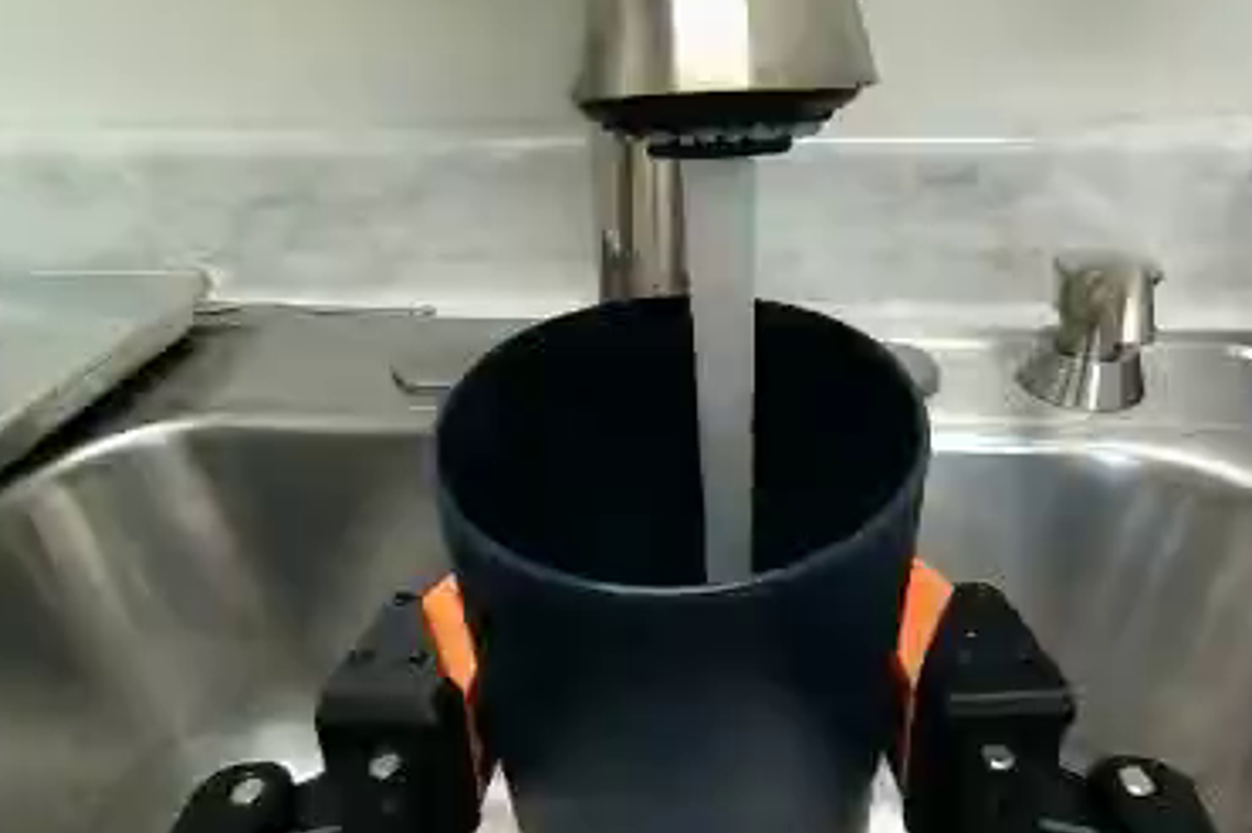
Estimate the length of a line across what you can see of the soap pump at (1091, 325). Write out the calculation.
Actual size ≈ 6.7 cm
Opposite edges: (1075, 407), (1106, 251)
Apparent size = √((1106 − 1075)² + (407 − 251)²) = 159 px
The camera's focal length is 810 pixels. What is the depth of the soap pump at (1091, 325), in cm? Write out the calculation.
Distance from the camera = focal length × actual size / apparent size = 810 × 6.7 / 159 = 34.1 cm
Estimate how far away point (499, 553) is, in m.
0.100
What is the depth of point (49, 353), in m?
0.431
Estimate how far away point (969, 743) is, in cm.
12.3
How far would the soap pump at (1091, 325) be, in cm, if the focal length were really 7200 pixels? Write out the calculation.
Distance from the camera = focal length × actual size / apparent size = 7200 × 6.7 / 159 = 303.4 cm
